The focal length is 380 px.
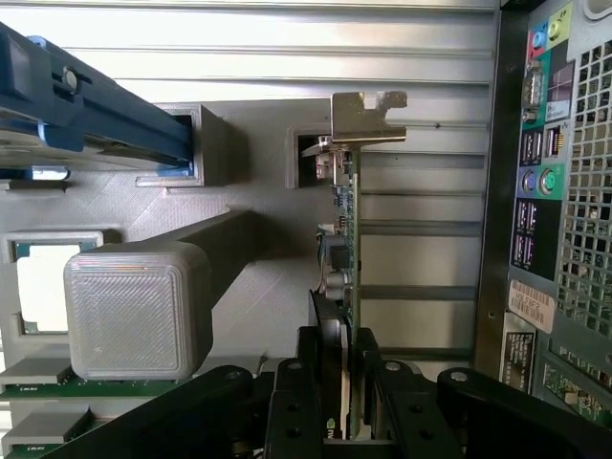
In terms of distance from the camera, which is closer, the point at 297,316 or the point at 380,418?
the point at 380,418

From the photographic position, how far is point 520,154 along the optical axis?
19.7 cm

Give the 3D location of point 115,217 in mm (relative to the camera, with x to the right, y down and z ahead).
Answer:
(-110, -9, 217)

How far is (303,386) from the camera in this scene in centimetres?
9.5

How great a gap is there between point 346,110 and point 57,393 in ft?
0.718

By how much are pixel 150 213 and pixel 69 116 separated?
0.441ft

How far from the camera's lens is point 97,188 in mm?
215

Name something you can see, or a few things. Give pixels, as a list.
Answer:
- gpu [350,221]

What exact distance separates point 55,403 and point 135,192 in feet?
0.456

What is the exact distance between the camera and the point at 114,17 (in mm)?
212

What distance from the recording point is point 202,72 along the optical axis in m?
0.215

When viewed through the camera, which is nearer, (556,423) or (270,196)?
(556,423)

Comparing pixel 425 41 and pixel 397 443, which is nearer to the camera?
pixel 397 443

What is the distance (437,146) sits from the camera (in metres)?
0.218

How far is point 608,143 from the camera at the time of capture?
0.140 meters

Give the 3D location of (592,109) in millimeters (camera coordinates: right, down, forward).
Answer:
(114, -49, 148)

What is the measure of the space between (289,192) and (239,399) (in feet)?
0.441

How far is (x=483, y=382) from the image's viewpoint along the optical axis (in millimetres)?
98
